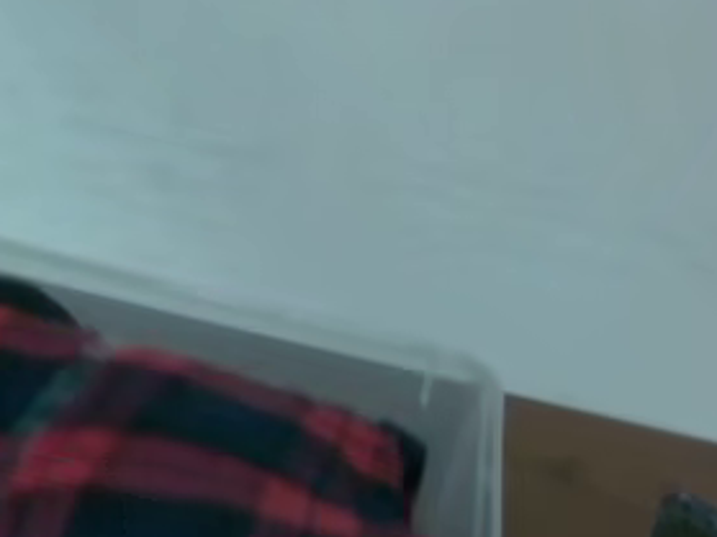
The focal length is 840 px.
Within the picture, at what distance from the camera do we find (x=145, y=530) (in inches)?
8.99

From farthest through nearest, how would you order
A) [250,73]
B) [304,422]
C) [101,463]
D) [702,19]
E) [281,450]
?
[250,73], [702,19], [304,422], [281,450], [101,463]

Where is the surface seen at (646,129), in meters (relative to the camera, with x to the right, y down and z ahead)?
(0.179, -0.088, 0.560)

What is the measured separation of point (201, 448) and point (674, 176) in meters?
0.41

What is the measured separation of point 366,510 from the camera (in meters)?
0.27

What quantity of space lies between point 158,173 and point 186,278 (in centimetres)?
8.9

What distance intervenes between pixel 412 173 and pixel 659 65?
165mm

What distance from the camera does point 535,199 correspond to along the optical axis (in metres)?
0.59

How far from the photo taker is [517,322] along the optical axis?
62.7 cm

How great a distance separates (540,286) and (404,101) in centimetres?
16.3

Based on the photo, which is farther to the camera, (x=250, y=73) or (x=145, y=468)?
(x=250, y=73)

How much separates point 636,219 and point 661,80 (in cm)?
9.2

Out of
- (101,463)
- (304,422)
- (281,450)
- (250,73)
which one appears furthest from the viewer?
(250,73)

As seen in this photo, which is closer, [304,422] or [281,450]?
[281,450]

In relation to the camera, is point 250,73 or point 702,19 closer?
point 702,19

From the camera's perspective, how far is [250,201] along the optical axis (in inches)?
24.26

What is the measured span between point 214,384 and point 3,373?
0.08 metres

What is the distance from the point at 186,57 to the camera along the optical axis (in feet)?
1.90

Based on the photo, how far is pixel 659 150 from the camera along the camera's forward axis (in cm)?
56.4

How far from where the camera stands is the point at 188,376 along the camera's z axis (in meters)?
0.31

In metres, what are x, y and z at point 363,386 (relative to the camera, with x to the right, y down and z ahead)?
(0.001, 0.057, 0.405)

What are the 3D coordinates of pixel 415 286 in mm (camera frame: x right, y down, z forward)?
(39, 13, 626)

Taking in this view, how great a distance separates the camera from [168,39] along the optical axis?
0.57 meters
